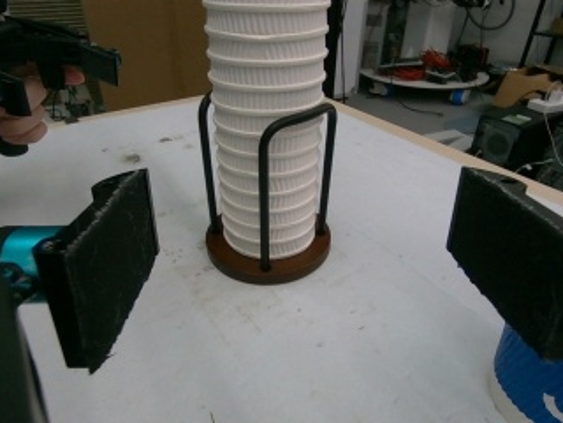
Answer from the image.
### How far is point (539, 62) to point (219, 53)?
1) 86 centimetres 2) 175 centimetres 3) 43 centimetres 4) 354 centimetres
4

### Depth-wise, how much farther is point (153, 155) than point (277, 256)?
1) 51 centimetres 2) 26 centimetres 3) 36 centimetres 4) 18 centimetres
4

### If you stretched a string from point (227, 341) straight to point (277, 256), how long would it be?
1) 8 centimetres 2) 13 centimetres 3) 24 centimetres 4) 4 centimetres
1

